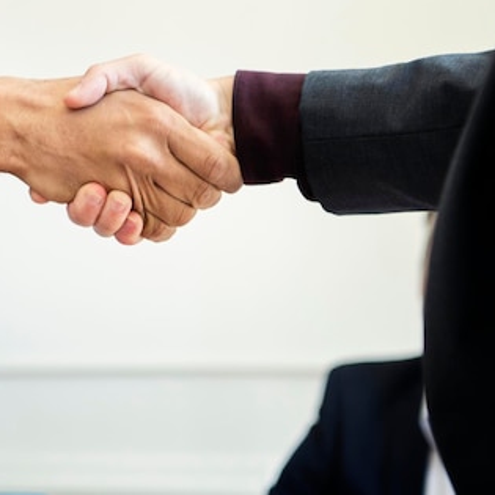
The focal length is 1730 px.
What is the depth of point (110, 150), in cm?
138.1
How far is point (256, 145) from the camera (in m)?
1.384
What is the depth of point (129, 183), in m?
1.407
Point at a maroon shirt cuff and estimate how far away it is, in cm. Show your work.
Pixel: (267, 126)
Edges: (264, 73), (271, 181)
Size in the image = √((271 - 264)² + (181 - 73)²) = 108 px
Actual size ≈ 8.7 cm
Depth = focal length · actual size / size in the image = 1730 · 8.7 / 108 = 139.4 cm
